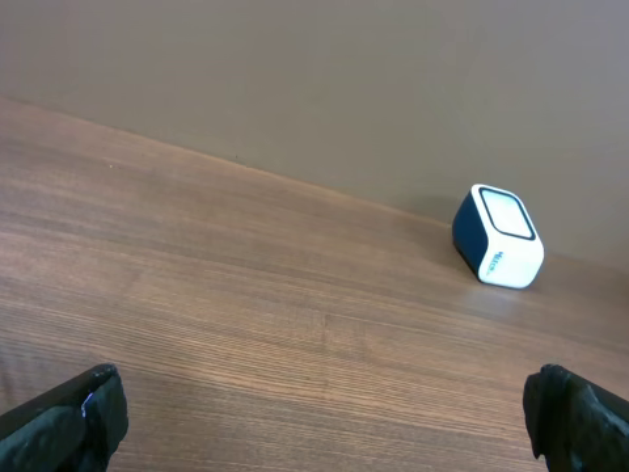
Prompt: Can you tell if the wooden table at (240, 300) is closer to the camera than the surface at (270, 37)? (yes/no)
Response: Yes

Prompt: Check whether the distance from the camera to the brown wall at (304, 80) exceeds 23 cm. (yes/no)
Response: Yes

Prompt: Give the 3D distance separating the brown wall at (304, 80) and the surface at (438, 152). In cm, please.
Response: 21.6

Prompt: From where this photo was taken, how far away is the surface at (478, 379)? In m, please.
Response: 0.380

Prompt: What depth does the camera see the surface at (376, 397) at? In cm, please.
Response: 32.7

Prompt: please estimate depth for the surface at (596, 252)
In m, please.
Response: 0.701

